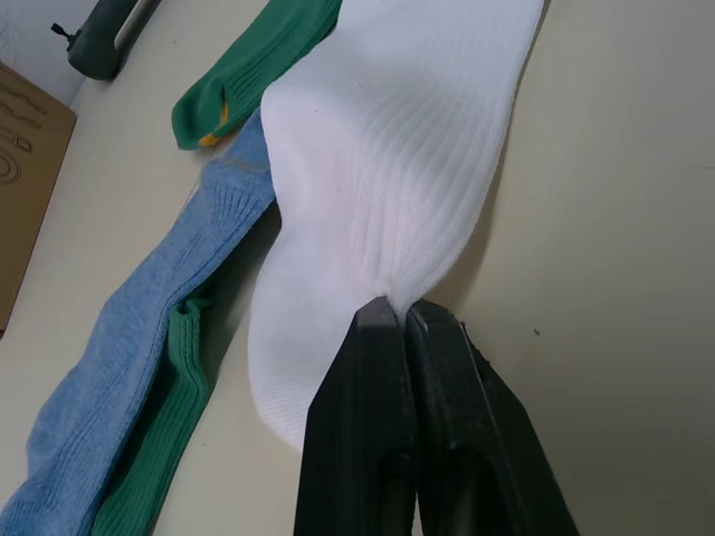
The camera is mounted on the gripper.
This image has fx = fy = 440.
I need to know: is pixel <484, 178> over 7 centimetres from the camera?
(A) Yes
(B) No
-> (A) Yes
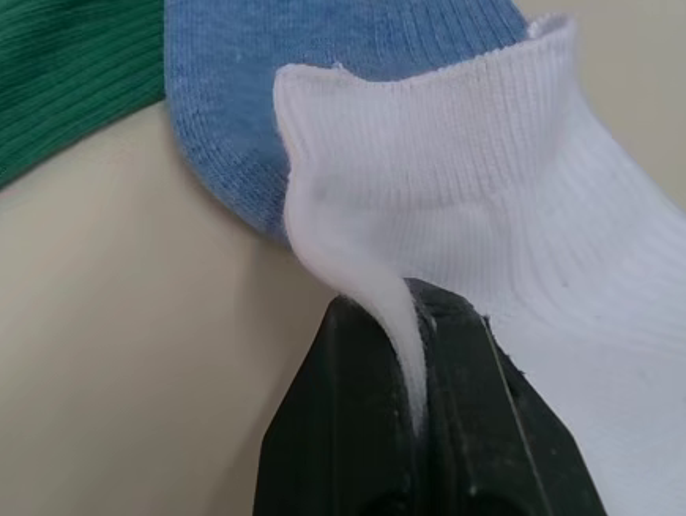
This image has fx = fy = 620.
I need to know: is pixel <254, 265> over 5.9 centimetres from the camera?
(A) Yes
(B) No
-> (A) Yes
